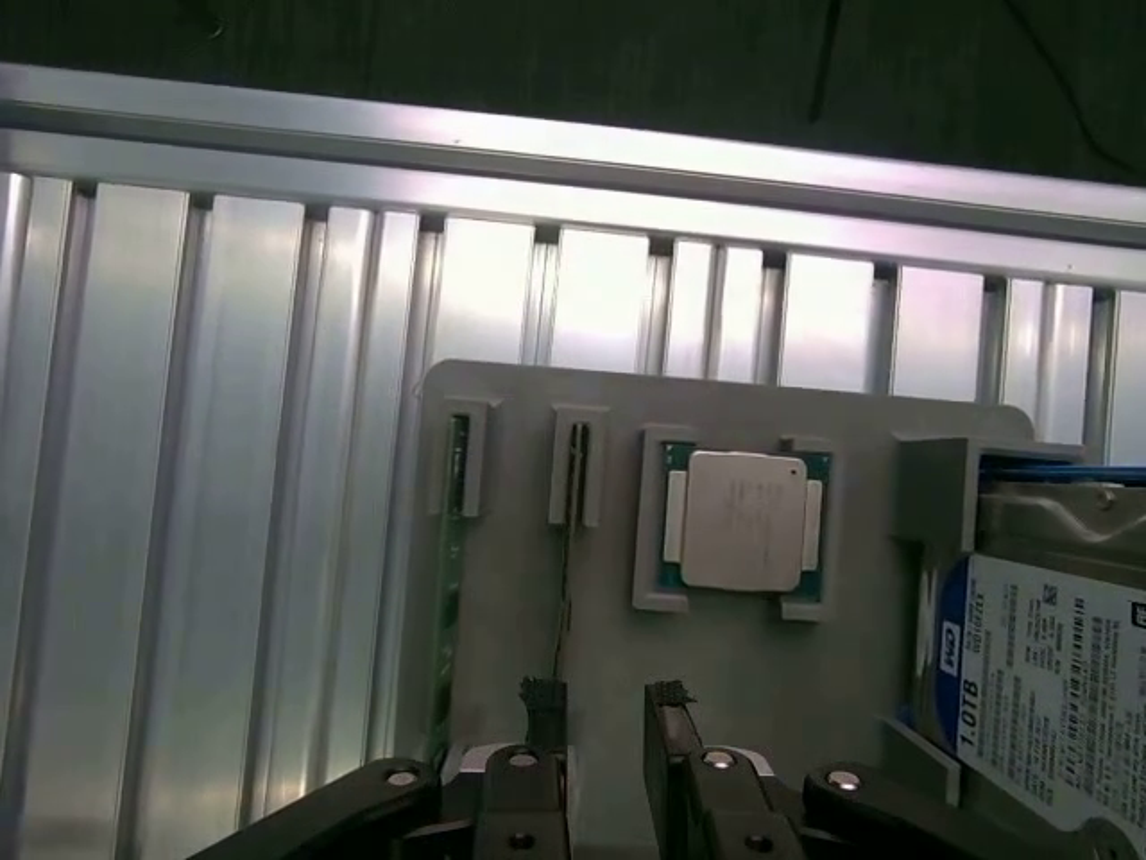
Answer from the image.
What's the depth of the square silver processor chip located at (745, 497) in this frame (centimeters)?
Answer: 22.1 centimetres
How wide does the hand have to open to take the square silver processor chip located at (745, 497) (centimeters)?
Answer: 3.7 centimetres
